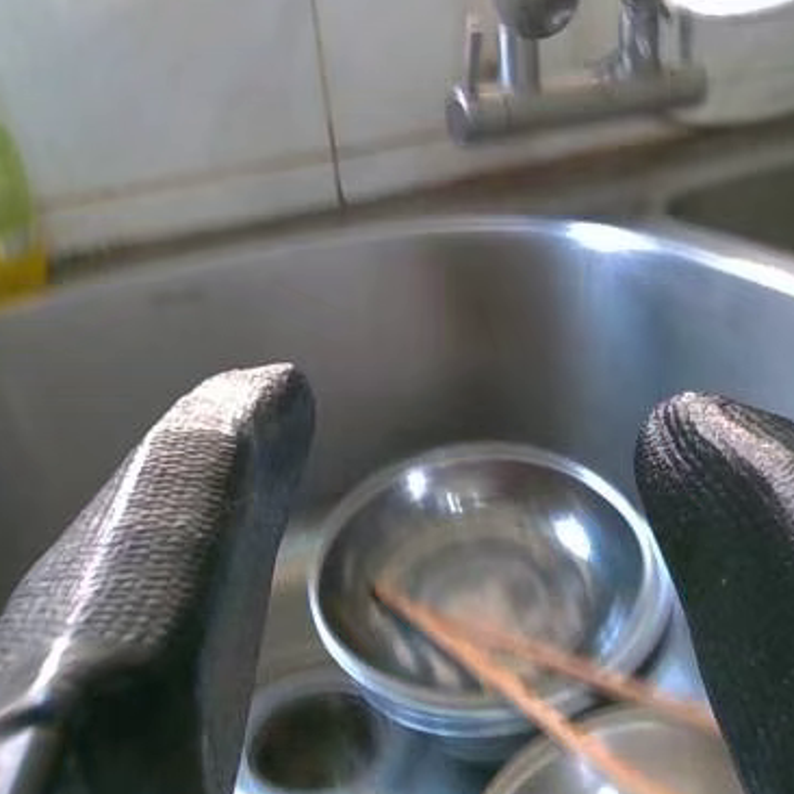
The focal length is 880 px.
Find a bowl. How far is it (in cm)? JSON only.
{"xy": [504, 534], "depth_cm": 47.6}
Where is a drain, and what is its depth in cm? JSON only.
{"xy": [315, 743], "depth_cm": 43.7}
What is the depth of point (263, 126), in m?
0.557
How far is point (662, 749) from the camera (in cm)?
33.2
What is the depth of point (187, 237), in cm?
54.7
